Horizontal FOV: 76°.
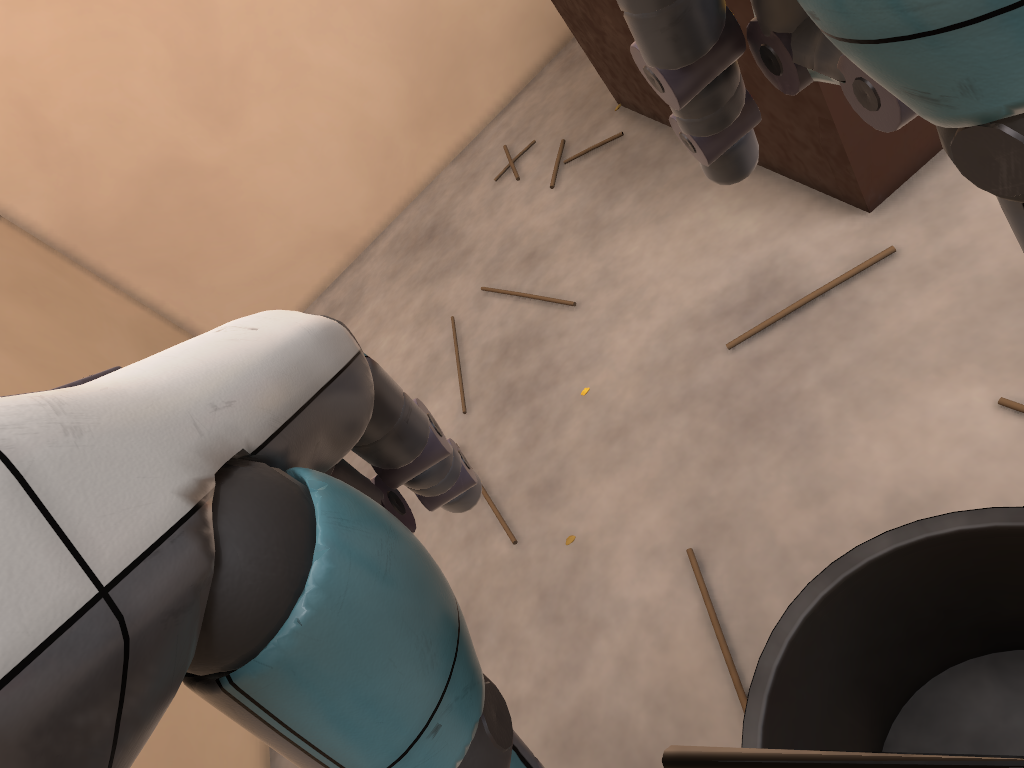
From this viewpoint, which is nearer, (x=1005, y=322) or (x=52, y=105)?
(x=1005, y=322)

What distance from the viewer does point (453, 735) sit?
0.109 metres

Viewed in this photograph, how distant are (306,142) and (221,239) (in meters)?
0.379

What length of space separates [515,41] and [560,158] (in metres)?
0.543

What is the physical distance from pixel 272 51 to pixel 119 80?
1.242ft

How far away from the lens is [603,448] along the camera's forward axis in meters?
1.053

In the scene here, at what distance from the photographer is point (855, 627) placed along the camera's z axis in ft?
1.661

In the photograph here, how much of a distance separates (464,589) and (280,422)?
3.361 ft

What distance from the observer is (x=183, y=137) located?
175.6cm

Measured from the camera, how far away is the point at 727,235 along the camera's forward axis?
44.63 inches

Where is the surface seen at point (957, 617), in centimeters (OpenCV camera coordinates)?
(36.9, 19.4, 54.6)

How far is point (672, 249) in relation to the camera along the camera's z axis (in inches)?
47.29

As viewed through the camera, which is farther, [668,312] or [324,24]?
[324,24]

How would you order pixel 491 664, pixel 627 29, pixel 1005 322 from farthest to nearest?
pixel 627 29
pixel 491 664
pixel 1005 322

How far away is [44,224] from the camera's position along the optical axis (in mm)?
1753

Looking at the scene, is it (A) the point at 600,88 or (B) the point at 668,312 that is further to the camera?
(A) the point at 600,88

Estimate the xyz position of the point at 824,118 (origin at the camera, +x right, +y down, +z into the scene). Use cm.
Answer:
(41.7, -35.4, 87.8)

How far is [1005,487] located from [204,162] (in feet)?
6.228

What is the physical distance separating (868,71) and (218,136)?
1.996m

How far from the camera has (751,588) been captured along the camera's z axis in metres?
0.795

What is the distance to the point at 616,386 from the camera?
3.632ft

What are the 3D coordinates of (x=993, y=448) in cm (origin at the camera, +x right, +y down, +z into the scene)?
(52.2, 7.0, 71.5)

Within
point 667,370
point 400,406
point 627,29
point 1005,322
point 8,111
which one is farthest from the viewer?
point 8,111
